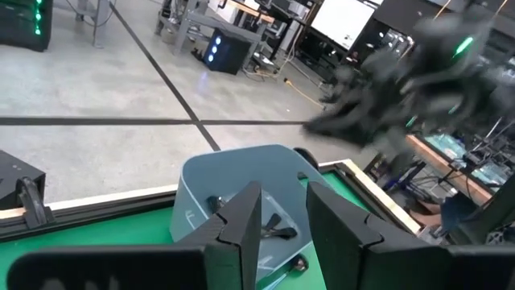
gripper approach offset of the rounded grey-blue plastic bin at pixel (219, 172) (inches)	11.7
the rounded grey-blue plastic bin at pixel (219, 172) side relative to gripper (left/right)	left
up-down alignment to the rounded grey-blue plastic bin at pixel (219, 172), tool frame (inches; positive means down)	5.2
